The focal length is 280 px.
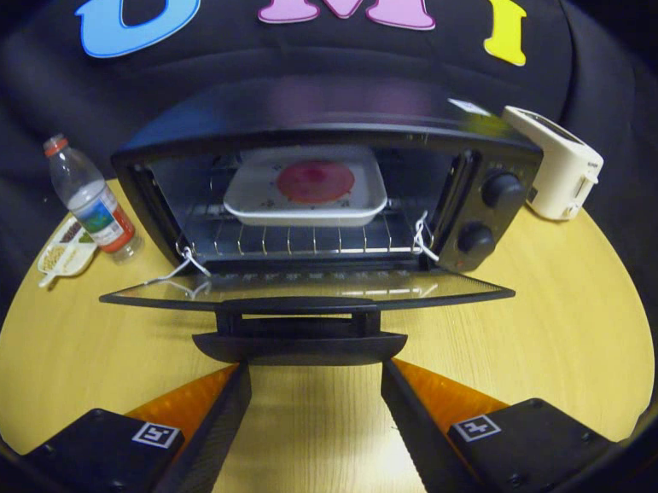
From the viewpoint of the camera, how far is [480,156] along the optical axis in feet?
0.466

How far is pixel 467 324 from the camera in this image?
208mm

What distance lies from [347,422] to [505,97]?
28.40 inches

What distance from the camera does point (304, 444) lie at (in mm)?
134

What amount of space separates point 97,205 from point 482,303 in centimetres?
38.9

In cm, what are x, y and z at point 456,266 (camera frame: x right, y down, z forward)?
(11.5, 2.1, 22.9)

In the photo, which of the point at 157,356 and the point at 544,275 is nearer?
the point at 157,356

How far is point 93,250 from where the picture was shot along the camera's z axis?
253mm

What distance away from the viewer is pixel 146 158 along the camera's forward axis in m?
0.124

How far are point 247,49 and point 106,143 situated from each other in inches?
15.25

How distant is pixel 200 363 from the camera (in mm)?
176

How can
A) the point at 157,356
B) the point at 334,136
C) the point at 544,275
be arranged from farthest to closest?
1. the point at 544,275
2. the point at 157,356
3. the point at 334,136

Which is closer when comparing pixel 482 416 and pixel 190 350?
pixel 482 416

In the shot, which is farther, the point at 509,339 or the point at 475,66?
the point at 475,66

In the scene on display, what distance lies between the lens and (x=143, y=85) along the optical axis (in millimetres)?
340

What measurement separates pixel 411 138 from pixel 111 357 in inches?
11.83

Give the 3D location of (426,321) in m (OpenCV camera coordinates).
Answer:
(0.082, 0.072, 0.212)

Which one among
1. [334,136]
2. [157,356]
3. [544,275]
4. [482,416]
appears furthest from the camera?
[544,275]

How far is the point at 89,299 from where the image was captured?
0.688 feet

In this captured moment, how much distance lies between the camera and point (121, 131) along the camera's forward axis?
0.406m

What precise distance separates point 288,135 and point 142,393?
0.236 m

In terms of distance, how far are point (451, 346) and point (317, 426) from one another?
124 millimetres

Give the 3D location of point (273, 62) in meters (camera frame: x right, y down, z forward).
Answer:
(-0.092, -0.370, 0.368)
